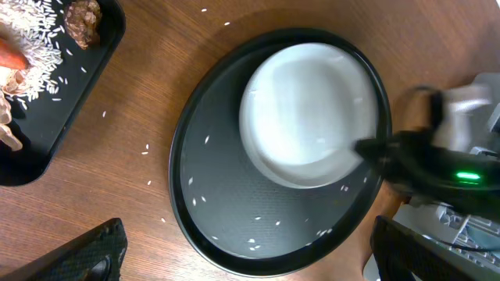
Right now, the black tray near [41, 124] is 25.9 centimetres from the gripper tips.
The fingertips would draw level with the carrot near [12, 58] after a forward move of 15.6 centimetres.
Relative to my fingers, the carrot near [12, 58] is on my left.
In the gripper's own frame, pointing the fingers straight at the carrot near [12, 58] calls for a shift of 20.7 centimetres to the left and 4.0 centimetres up.
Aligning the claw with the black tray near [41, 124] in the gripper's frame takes 20.5 centimetres to the left and 2.1 centimetres down.
